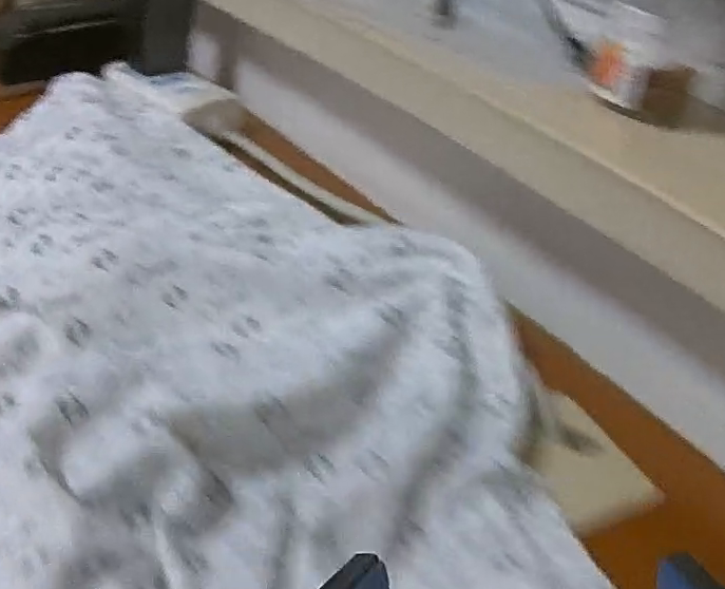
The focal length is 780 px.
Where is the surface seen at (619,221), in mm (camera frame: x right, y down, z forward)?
(95, -28, 286)

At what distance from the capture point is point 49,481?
0.245m

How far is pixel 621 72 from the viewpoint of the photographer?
0.330m

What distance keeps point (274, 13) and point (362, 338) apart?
22.9 centimetres

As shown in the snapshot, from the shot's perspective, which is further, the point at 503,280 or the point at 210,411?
the point at 503,280

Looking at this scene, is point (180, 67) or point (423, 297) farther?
point (180, 67)

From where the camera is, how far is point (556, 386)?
0.347 meters

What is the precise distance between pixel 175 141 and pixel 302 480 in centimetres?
27.7

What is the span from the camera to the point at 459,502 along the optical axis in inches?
10.78

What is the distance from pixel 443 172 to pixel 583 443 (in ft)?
0.569

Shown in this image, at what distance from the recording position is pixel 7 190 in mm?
422

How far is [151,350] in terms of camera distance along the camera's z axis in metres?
0.307

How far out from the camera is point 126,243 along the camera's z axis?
377mm

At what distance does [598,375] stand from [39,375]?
244 millimetres

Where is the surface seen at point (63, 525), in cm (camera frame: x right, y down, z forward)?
(-9.8, 6.9, 23.4)

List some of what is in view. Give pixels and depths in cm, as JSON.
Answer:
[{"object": "patterned white garment", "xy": [82, 333], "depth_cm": 31.5}]

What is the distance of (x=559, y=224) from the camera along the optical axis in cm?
36.5
